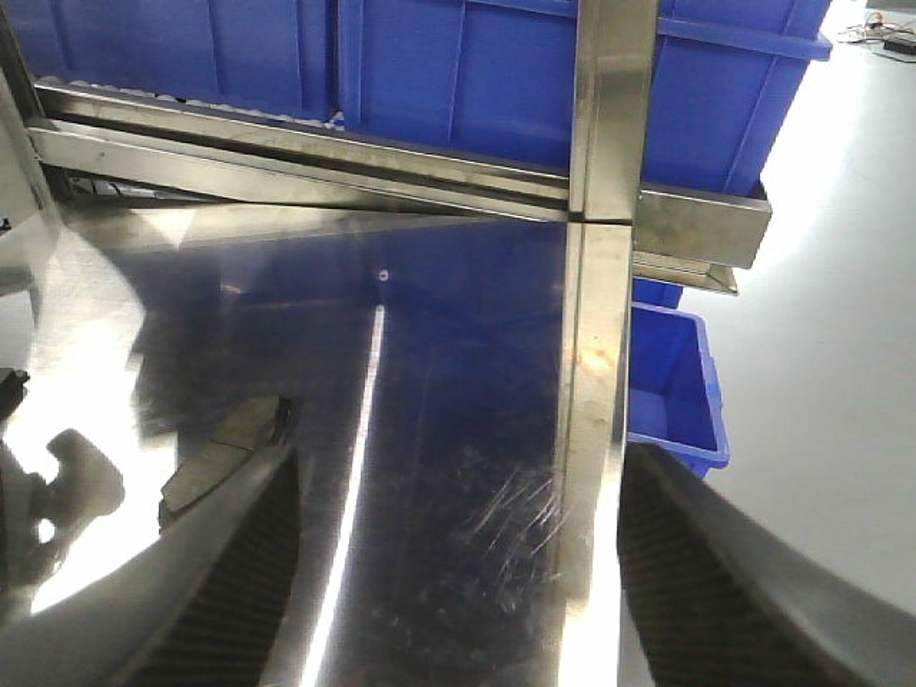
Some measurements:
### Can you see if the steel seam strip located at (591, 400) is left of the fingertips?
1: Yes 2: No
2

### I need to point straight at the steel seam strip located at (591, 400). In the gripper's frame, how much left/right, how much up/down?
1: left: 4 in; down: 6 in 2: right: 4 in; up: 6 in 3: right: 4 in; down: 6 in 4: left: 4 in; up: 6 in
3

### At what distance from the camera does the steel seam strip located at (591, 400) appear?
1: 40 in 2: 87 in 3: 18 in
3

